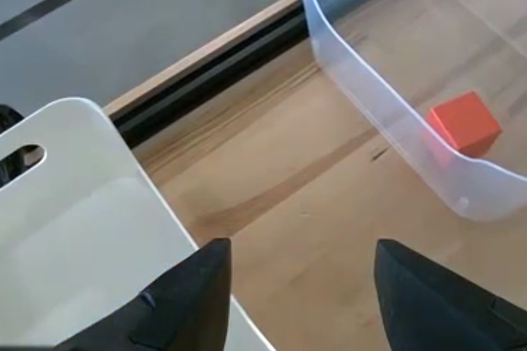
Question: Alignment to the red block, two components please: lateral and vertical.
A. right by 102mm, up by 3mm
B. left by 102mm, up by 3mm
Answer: A. right by 102mm, up by 3mm

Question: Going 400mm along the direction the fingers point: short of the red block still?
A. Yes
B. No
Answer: B. No

